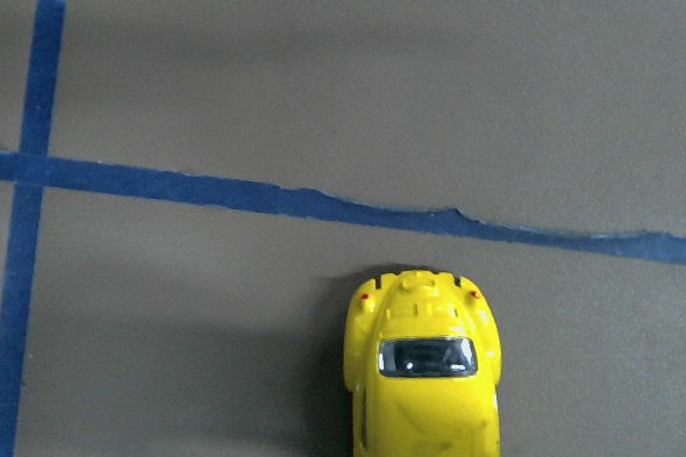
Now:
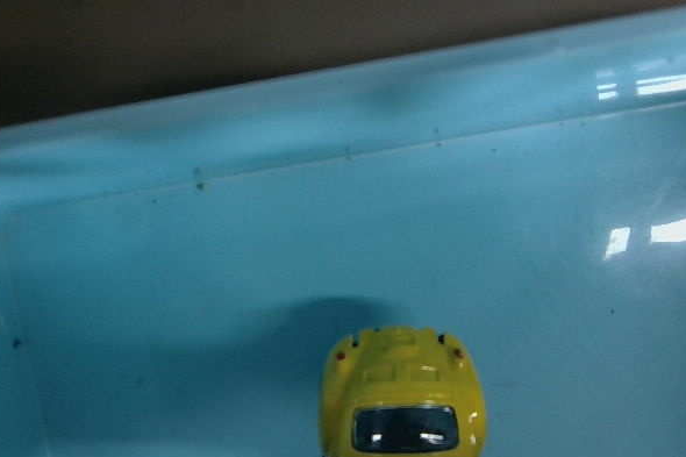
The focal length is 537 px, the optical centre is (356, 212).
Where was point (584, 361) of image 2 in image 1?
out of view
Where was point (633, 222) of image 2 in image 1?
out of view
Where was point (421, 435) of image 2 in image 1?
moved
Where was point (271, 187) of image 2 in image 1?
out of view
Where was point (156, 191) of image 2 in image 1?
out of view
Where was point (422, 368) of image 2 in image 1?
moved
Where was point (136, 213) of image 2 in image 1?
out of view
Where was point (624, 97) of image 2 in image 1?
out of view
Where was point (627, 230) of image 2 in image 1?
out of view
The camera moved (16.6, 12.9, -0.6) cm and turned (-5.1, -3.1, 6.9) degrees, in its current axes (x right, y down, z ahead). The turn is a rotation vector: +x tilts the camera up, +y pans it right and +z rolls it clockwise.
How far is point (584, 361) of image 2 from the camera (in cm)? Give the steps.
In image 1: out of view, so can't triangulate
Estimated depth: about 18.7 cm
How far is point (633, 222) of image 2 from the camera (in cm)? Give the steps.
In image 1: out of view, so can't triangulate
Estimated depth: about 18.1 cm
